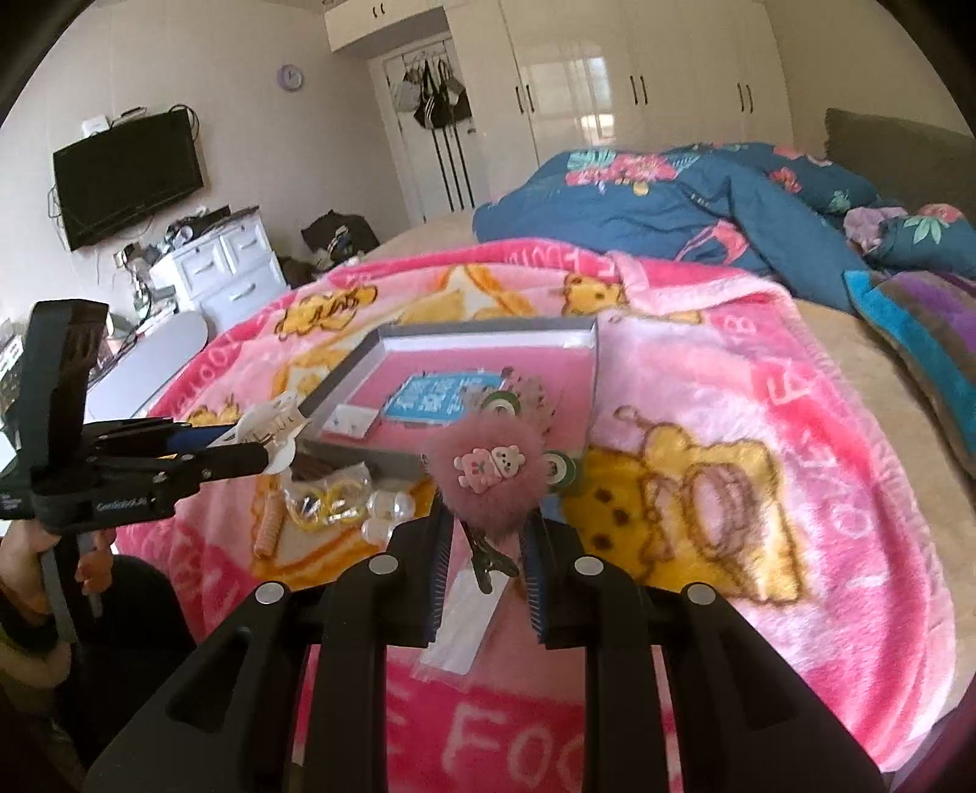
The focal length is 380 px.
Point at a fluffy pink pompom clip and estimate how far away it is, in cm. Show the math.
Position in the image: (486, 463)
Opposite edges: (464, 417), (523, 523)
Size in the image = √((523 − 464)² + (523 − 417)²) = 121 px
True size ≈ 3.3 cm
Depth = focal length × true size ÷ size in the image = 380 × 3.3 ÷ 121 = 10.4 cm
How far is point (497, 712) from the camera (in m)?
0.15
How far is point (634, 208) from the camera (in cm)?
53.5
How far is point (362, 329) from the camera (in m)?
0.61
